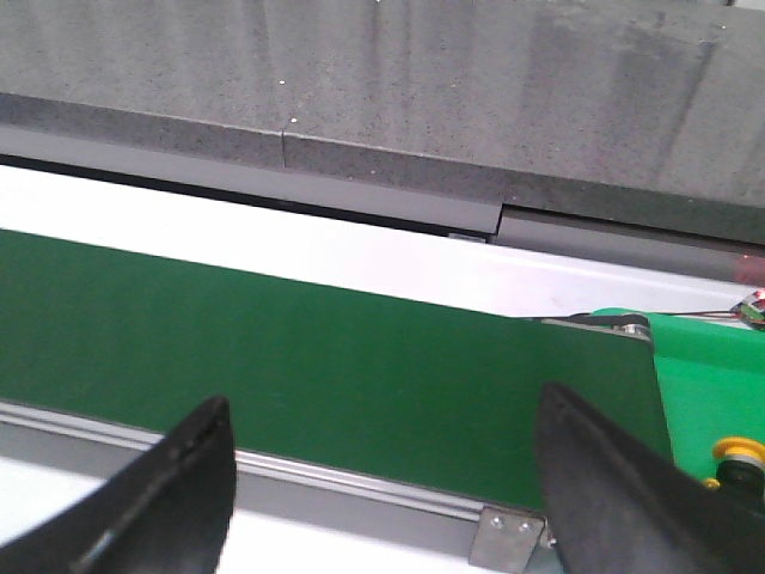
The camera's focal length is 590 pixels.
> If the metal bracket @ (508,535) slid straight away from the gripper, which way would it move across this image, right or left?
right
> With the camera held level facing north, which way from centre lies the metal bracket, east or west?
east
